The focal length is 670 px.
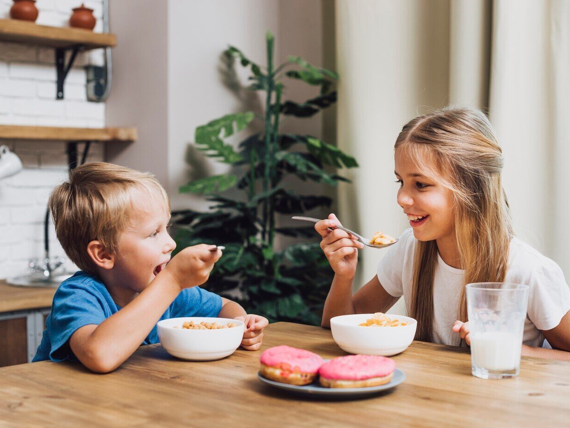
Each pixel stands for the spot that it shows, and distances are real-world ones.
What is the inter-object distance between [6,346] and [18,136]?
2.67 feet

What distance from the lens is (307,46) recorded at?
10.3 ft

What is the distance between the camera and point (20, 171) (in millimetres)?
2766

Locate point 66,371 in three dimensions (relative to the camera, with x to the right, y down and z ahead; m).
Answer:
(-0.36, 0.26, 1.12)

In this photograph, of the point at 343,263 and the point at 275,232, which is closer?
the point at 343,263

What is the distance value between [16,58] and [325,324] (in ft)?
6.55

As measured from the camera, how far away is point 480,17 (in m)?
2.20

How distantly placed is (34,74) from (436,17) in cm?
168

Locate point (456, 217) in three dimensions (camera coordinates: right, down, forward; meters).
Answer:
(0.36, 0.01, 1.43)

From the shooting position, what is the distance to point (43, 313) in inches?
93.3

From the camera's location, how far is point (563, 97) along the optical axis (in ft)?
6.64

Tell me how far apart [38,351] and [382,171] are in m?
1.53

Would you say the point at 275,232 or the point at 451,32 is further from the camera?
the point at 275,232

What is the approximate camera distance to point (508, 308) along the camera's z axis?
40.4 inches

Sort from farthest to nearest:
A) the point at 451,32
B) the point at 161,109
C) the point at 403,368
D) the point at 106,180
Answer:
1. the point at 161,109
2. the point at 451,32
3. the point at 106,180
4. the point at 403,368

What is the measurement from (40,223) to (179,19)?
3.44 feet

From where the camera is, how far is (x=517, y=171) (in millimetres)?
2111

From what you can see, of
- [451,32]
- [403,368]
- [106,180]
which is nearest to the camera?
[403,368]

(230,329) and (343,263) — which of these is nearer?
(230,329)

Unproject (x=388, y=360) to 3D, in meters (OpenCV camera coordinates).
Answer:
(0.15, 0.21, 0.98)

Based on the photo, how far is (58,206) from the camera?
53.4 inches

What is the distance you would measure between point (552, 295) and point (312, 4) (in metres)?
2.16

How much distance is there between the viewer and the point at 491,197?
1.44 meters
